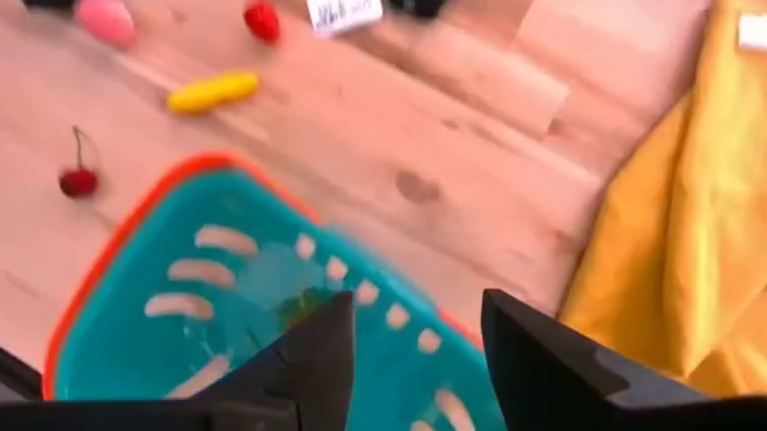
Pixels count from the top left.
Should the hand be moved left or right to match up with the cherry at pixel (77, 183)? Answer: Left.
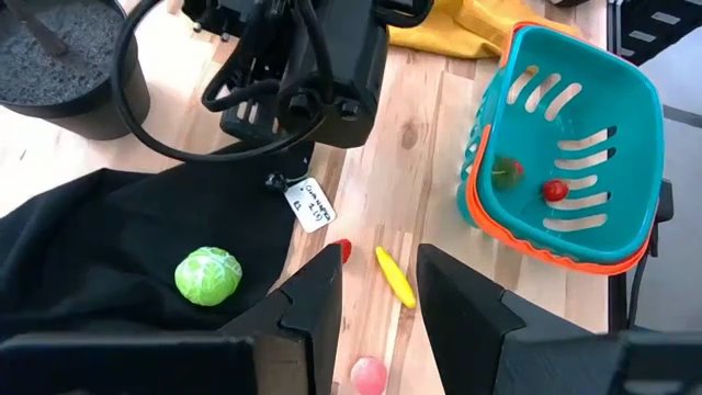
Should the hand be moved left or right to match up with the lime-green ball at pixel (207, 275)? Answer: Left.
